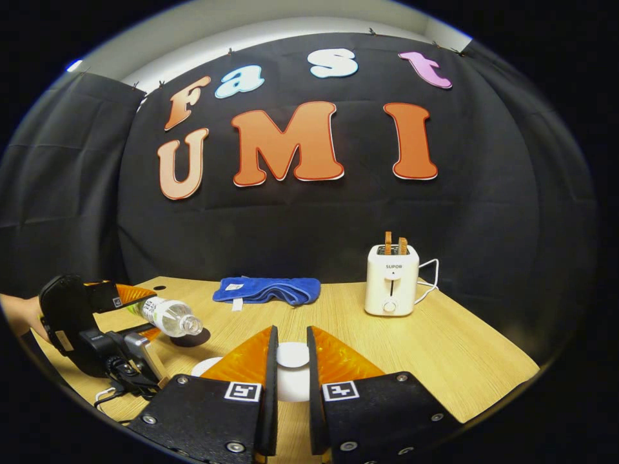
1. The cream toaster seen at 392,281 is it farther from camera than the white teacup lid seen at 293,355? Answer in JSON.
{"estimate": true}
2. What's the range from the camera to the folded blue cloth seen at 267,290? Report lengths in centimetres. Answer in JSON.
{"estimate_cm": 59}
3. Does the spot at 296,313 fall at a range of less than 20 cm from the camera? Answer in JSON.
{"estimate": false}
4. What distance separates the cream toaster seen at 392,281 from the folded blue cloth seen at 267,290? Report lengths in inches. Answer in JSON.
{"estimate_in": 14}
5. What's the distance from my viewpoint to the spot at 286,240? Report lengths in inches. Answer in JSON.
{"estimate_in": 27}
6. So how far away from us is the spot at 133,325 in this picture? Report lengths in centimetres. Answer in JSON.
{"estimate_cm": 36}
